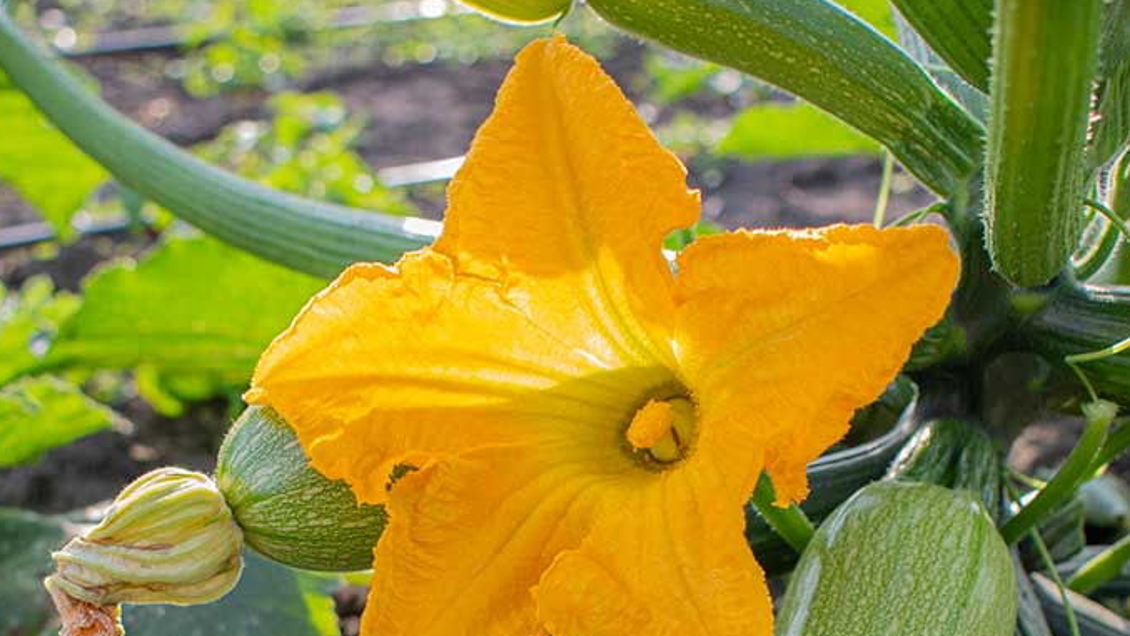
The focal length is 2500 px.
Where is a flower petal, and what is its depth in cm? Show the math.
Position in the image: (436, 373)
Endpoints: (256, 373), (665, 373)
Apparent span = 665 - 256 = 409 px
True span ≈ 8.7 cm
Depth = focal length × true span / apparent span = 2500 × 8.7 / 409 = 53.2 cm
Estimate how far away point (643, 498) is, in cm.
53.9
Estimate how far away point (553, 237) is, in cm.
52.5
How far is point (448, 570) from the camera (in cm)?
53.5
